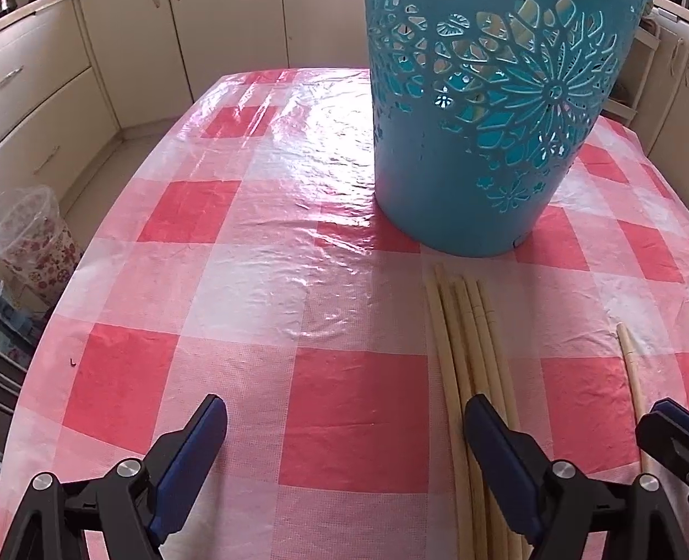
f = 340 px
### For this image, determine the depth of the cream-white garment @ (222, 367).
I can't see the cream-white garment here.

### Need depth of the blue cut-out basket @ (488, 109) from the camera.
4.0 in

